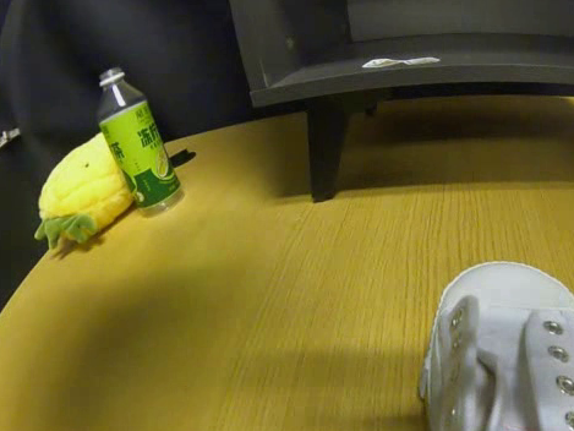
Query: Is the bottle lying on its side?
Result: No, it's upright.
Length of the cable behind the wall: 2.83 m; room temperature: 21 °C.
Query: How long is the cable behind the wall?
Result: 2.83 m
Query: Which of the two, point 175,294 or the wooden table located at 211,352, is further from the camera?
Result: point 175,294
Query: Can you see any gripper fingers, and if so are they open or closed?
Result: No gripper fingers are visible.
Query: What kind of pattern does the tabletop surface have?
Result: It has a fine, streaky wood-grain pattern.
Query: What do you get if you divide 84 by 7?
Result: Dividing 84 by 7 gives 12.
